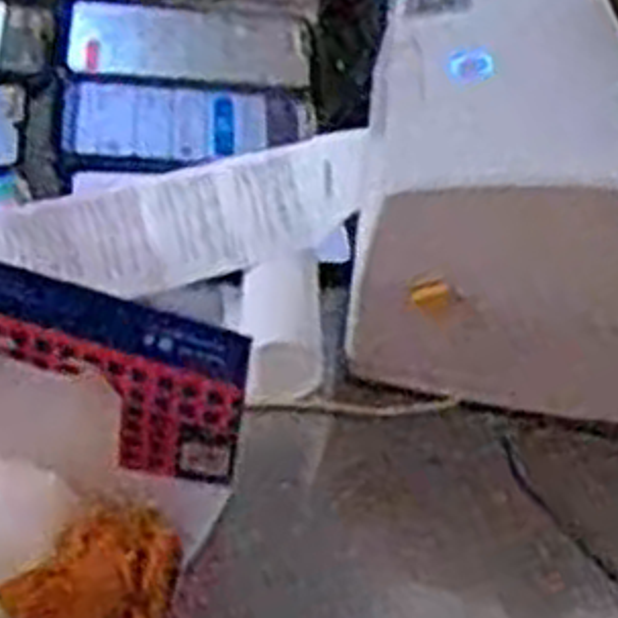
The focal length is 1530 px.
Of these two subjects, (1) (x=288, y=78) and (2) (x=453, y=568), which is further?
(1) (x=288, y=78)

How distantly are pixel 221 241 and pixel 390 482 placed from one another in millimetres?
160

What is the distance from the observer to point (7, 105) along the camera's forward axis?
0.898 metres

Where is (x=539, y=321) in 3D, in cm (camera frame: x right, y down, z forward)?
(11.6, 0.6, 77.5)

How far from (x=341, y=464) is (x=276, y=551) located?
0.219 ft

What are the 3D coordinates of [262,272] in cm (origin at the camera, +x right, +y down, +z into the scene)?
(-2.5, -2.0, 82.7)

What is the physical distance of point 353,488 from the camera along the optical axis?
835mm

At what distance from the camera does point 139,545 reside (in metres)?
0.655

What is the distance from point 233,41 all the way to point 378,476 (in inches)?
12.11

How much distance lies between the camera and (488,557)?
849mm

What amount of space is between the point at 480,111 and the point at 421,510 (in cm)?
22.5

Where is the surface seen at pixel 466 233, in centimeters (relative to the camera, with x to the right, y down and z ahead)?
(7.5, -3.6, 73.5)

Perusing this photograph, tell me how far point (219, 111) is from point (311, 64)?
0.065m

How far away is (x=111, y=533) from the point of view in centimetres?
66.8

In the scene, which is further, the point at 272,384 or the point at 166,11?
the point at 166,11

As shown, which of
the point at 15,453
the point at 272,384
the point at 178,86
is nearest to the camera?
the point at 15,453

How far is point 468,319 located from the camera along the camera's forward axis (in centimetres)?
77.6

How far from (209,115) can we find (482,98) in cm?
24.2

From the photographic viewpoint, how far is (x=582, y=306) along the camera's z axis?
767 millimetres

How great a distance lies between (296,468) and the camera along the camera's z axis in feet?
2.710

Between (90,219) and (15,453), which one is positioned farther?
(90,219)

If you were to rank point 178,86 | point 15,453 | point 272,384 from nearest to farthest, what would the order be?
1. point 15,453
2. point 272,384
3. point 178,86

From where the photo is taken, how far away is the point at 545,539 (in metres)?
0.843
